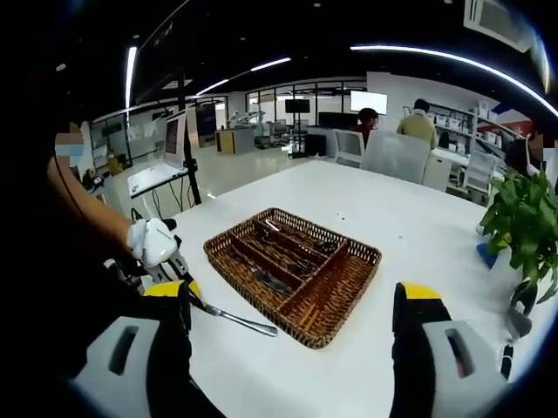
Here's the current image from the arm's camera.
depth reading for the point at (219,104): 567 cm
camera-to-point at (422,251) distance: 41 cm
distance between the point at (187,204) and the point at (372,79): 559 cm
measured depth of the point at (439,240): 44 cm
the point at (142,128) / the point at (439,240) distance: 729 cm
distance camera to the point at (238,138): 496 cm
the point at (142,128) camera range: 440 cm
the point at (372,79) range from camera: 408 cm
